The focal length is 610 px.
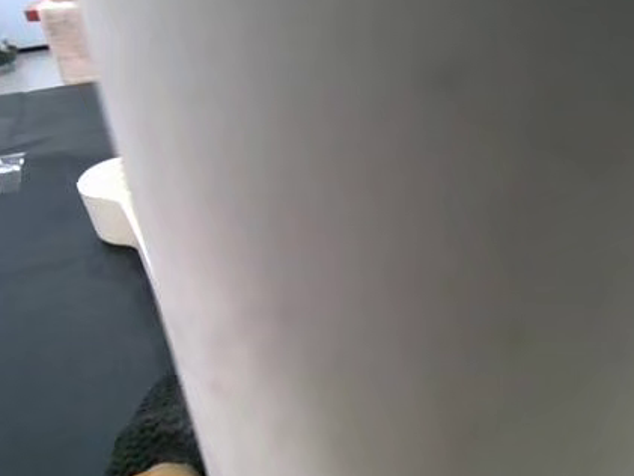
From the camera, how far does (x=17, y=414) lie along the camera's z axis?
0.898ft

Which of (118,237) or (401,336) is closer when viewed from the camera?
(401,336)

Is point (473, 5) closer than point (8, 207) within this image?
Yes

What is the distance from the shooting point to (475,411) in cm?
4.9

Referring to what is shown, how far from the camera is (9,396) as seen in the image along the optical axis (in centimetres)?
28.4

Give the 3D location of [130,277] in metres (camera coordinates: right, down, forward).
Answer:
(-0.106, 0.023, 0.351)

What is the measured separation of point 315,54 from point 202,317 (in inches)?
1.01

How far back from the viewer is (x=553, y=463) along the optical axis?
0.051 metres

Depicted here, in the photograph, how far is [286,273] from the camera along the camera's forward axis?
0.046m

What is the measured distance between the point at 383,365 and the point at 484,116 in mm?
21

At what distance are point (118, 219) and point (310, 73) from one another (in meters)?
0.338

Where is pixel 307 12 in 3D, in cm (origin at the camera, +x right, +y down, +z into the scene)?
(0.0, -1.4, 3.8)

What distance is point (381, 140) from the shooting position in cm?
4.0

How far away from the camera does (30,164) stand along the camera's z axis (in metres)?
0.487

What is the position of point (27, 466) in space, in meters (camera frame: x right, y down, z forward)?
(-0.117, 0.093, 0.251)

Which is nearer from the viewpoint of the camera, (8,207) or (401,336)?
(401,336)

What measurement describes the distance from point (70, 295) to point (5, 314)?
3.3 cm

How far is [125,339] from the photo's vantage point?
0.308 meters

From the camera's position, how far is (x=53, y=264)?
1.211 ft
